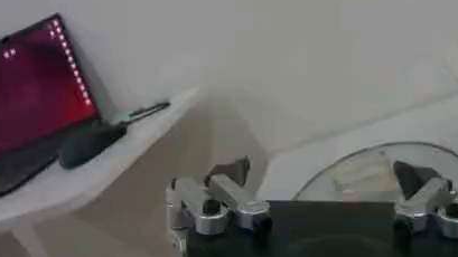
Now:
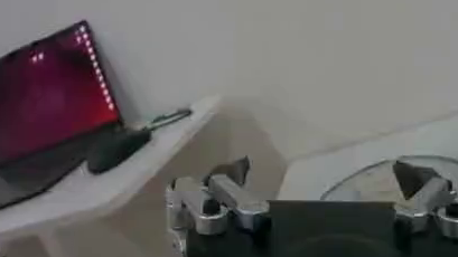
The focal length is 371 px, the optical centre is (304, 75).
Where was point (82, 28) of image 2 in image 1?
[55, 22]
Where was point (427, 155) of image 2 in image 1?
[406, 142]
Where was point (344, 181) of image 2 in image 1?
[325, 170]
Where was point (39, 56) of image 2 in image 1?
[11, 52]
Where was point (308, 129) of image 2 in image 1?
[290, 119]
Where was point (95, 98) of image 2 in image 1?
[71, 94]
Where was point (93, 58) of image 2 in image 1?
[68, 53]
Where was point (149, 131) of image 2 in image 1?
[125, 125]
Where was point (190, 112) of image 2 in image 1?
[168, 104]
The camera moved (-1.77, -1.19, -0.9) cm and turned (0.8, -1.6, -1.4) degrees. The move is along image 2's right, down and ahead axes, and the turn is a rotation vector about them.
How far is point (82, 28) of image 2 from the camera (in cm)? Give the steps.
Match in image 1: (55, 22)
Lens distortion: small
With the camera's turn undone = (55, 22) rotated by (-0.8, 1.6, 1.4) degrees = (71, 22)
Shift in x = 71 − 82 = -11 px
Pixels from centre = 71 − 304 = -233 px
Depth = (focal length × move right − pixels from centre × move ahead) / shift = (371 × (-1.77) − (-233) × (-0.9)) / (-11) = (-656.67 − 209.7) / (-11) = -866.37 / (-11) = 78.8 cm
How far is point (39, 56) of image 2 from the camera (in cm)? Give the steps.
Match in image 1: (11, 52)
Lens distortion: small
With the camera's turn undone = (11, 52) rotated by (-0.8, 1.6, 1.4) degrees = (28, 51)
Shift in x = 28 − 39 = -11 px
Pixels from centre = 28 − 304 = -276 px
Depth = (focal length × move right − pixels from centre × move ahead) / shift = (371 × (-1.77) − (-276) × (-0.9)) / (-11) = (-656.67 − 248.4) / (-11) = -905.07 / (-11) = 82.3 cm
